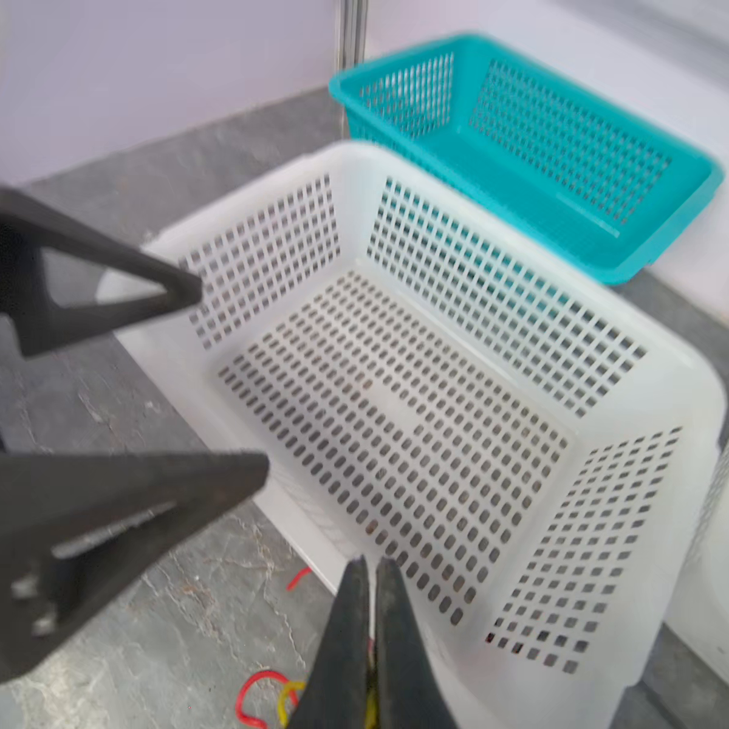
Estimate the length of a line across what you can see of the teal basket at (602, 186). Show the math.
Physical size: about 35.4 cm
Opposite edges: (381, 59), (680, 233)
Size in pixels = sqrt((680 - 381)^2 + (233 - 59)^2) = 346 px
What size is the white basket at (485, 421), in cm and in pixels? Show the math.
Physical size: about 35.8 cm
Opposite edges: (243, 188), (660, 623)
Size in pixels = sqrt((660 - 243)^2 + (623 - 188)^2) = 603 px
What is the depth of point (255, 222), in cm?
33.0
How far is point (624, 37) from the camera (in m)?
0.432
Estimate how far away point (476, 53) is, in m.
0.531
